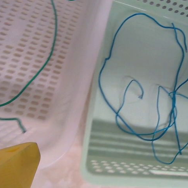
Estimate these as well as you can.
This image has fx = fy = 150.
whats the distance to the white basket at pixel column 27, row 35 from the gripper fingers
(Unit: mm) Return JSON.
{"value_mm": 254}
